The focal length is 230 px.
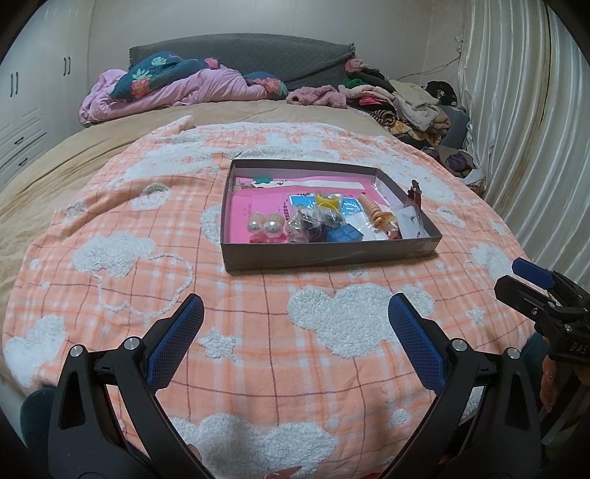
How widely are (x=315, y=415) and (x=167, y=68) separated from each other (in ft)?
5.633

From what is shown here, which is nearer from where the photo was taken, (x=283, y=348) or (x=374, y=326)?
(x=283, y=348)

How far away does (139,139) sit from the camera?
57.1cm

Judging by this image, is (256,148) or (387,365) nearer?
(387,365)

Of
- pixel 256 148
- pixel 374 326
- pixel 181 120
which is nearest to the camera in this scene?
pixel 374 326

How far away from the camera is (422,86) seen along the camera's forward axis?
167.4 cm

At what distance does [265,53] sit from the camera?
151.7 centimetres

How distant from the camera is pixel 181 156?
46.7 centimetres

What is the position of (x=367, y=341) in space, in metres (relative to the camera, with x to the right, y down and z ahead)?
(0.073, 0.107, 0.203)

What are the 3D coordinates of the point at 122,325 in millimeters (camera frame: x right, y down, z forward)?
(-176, 93, 169)

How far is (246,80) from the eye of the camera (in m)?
1.287

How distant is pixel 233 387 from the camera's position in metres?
0.155

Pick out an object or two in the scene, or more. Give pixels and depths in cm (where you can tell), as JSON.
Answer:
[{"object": "orange spiral band", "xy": [372, 210]}, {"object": "shallow dark tray", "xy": [331, 254], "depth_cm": 25.5}, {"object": "peach plaid blanket", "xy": [258, 353], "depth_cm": 18.2}, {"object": "small blue box", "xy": [340, 233], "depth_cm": 27.9}]

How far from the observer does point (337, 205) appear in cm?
35.7

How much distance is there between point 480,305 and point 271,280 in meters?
0.299

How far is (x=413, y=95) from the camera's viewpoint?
1445 millimetres

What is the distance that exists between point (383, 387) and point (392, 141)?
85.6cm

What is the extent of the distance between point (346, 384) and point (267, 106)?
130.1 centimetres
